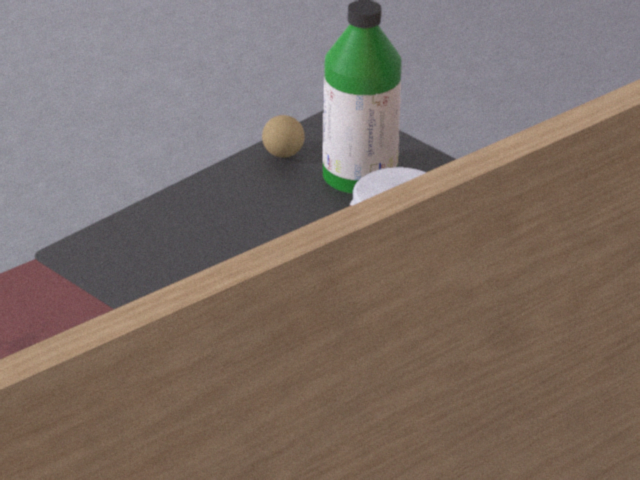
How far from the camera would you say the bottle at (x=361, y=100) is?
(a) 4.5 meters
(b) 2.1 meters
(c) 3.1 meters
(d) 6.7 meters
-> (b)
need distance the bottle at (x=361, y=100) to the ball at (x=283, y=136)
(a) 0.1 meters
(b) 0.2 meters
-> (a)
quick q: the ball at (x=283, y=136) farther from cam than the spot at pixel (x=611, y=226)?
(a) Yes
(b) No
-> (a)
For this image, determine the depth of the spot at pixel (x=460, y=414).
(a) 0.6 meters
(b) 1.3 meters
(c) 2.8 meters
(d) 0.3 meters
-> (b)
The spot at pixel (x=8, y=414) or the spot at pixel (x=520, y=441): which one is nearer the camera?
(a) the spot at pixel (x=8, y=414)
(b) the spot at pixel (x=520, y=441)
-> (a)
